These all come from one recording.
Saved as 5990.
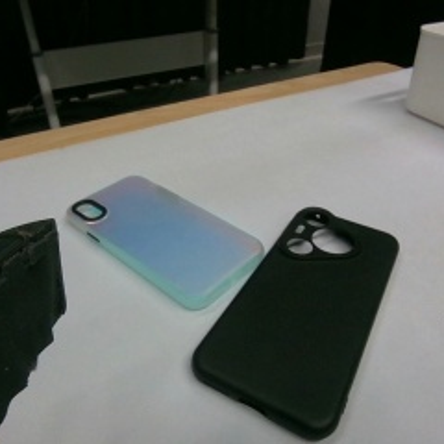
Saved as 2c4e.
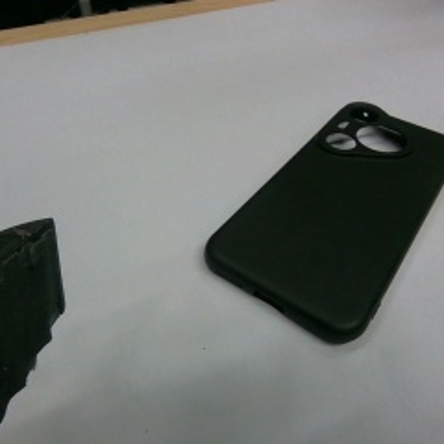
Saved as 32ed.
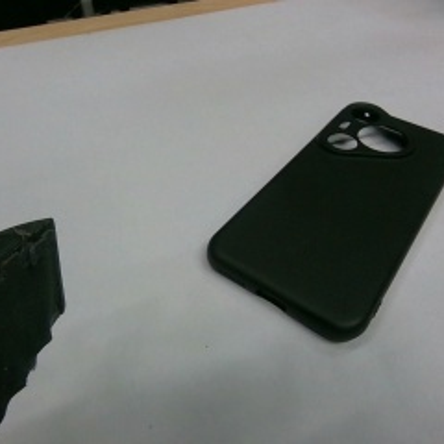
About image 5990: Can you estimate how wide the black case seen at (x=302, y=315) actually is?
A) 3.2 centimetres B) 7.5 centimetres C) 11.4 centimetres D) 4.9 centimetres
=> B
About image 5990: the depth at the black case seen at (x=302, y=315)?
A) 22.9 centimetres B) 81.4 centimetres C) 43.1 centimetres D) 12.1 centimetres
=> A
